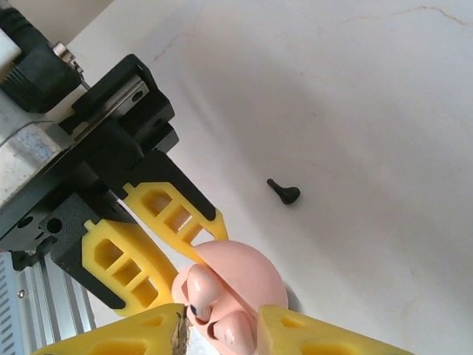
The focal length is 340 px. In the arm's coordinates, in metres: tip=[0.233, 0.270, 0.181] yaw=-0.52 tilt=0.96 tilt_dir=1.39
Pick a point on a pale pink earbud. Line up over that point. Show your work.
Pale pink earbud: at (204, 288)
Going straight down, the gripper lands at: (325, 338)
Offset right in the image ≈ -0.016 m
Offset up in the image ≈ 0.013 m
Image right, in the arm's axes = (cos(yaw), sin(yaw)) = (cos(-0.52), sin(-0.52)) = (0.868, -0.497)
Image up, in the arm's axes = (-sin(yaw), cos(yaw)) = (0.497, 0.868)
Move = offset right * image right + offset up * image up = -0.016 * (0.868, -0.497) + 0.013 * (0.497, 0.868) = (-0.007, 0.019) m
Target = tip + move = (0.233, 0.270) + (-0.007, 0.019) = (0.226, 0.289) m
Distance to move = sqrt((-0.007)^2 + 0.019^2) = 0.02025 m
Already lined up (within 0.02 m)? 0.02025 >= 0.02, so no
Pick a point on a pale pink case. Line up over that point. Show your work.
Pale pink case: at (252, 284)
Going straight down, the gripper lands at: (325, 338)
Offset right in the image ≈ -0.002 m
Offset up in the image ≈ 0.015 m
Image right, in the arm's axes = (cos(yaw), sin(yaw)) = (cos(-0.52), sin(-0.52)) = (0.868, -0.497)
Image up, in the arm's axes = (-sin(yaw), cos(yaw)) = (0.497, 0.868)
Move = offset right * image right + offset up * image up = -0.002 * (0.868, -0.497) + 0.015 * (0.497, 0.868) = (0.006, 0.014) m
Target = tip + move = (0.233, 0.270) + (0.006, 0.014) = (0.239, 0.284) m
Distance to move = sqrt(0.006^2 + 0.014^2) = 0.015 m
Already lined up (within 0.02 m)? 0.015 < 0.02, so yes
